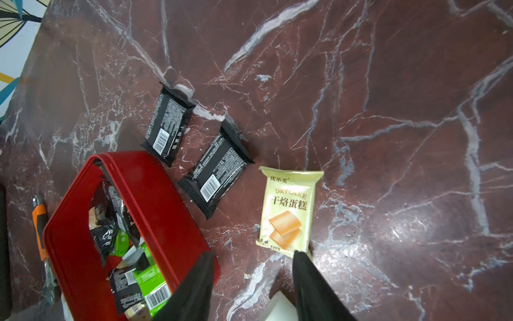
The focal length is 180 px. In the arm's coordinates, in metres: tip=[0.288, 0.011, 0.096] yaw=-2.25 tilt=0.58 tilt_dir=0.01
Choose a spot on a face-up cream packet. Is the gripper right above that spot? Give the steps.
Face-up cream packet: at (289, 210)
Going straight down, the gripper lands at: (283, 216)
Offset right in the image ≈ 0.004 m
Offset up in the image ≈ 0.006 m
Image right, in the arm's axes = (cos(yaw), sin(yaw)) = (cos(-2.25), sin(-2.25)) = (-0.628, -0.778)
Image up, in the arm's axes = (-sin(yaw), cos(yaw)) = (0.778, -0.628)
Move = offset right · image right + offset up · image up = 0.004 · (-0.628, -0.778) + 0.006 · (0.778, -0.628) = (0.002, -0.007) m
Goal = tip + move = (0.288, 0.011) + (0.002, -0.007) = (0.290, 0.004) m
Length of the move = √(0.002² + (-0.007)²) = 0.007 m
Lined up (within 0.02 m)? 0.007 < 0.02, so yes
